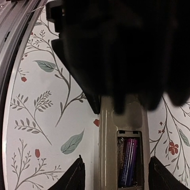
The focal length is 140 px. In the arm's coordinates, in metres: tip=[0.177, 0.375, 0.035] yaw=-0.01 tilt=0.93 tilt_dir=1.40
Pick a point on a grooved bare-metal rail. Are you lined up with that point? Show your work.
Grooved bare-metal rail: pixel (1, 47)
Where the gripper would land if it went straight down: (114, 162)
Gap right in the picture ~ -0.171 m
Gap up in the picture ~ 0.137 m
Picture right, in the arm's axes = (cos(yaw), sin(yaw)) = (cos(-0.01), sin(-0.01)) = (1.000, -0.010)
Picture up, in the arm's axes = (-sin(yaw), cos(yaw)) = (0.010, 1.000)
Move = gap right * picture right + gap up * picture up = -0.171 * (1.000, -0.010) + 0.137 * (0.010, 1.000) = (-0.170, 0.139) m
Goal = tip + move = (0.177, 0.375) + (-0.170, 0.139) = (0.007, 0.514) m
Length of the move = sqrt((-0.170)**2 + 0.139**2) = 0.220 m
Lined up (within 0.02 m)? 0.220 >= 0.02, so no
